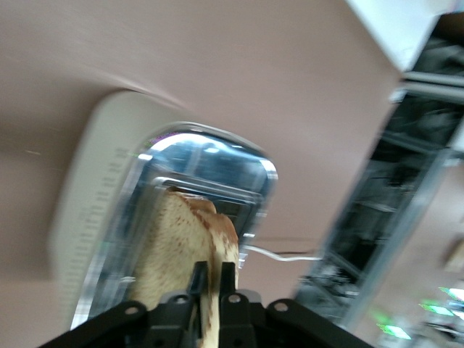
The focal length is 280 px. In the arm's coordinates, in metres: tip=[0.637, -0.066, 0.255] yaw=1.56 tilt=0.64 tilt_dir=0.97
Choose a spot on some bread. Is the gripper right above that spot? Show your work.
Bread: pixel (179, 250)
Spot straight below the gripper: (117, 146)
Error right in the picture: about -0.010 m (measured parallel to the ground, though from here the point appears right of the landing spot)
Error up in the picture: about 0.002 m
Picture right, in the arm's axes = (cos(yaw), sin(yaw)) = (cos(1.56), sin(1.56)) = (0.011, 1.000)
Picture up, in the arm's axes = (-sin(yaw), cos(yaw)) = (-1.000, 0.011)
Move = error right * picture right + error up * picture up = -0.010 * (0.011, 1.000) + 0.002 * (-1.000, 0.011) = (-0.002, -0.010) m
New position = tip + move = (0.637, -0.066) + (-0.002, -0.010) = (0.635, -0.076) m
Length of the move = sqrt((-0.002)^2 + (-0.010)^2) = 0.010 m
Lined up (within 0.02 m)? 0.010 < 0.02, so yes
